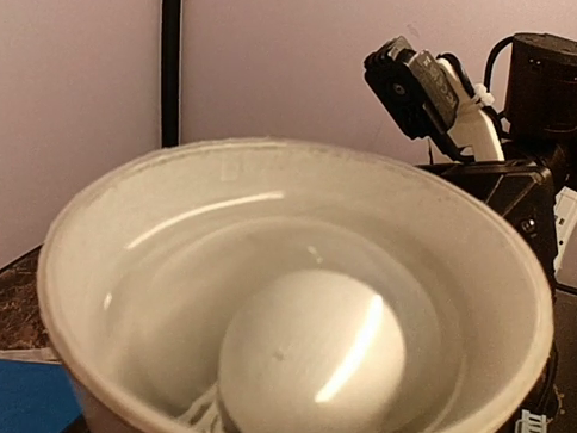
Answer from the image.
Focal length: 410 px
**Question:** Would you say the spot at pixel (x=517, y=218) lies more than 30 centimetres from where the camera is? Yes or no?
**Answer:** no

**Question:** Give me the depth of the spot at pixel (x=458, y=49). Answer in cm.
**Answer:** 60.3

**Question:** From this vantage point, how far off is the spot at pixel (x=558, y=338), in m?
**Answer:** 0.558

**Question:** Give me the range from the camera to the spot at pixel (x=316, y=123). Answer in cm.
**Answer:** 77.5

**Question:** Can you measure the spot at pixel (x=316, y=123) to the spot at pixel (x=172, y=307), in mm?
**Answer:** 726

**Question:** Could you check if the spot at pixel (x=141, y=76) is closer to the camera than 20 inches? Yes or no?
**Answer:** no

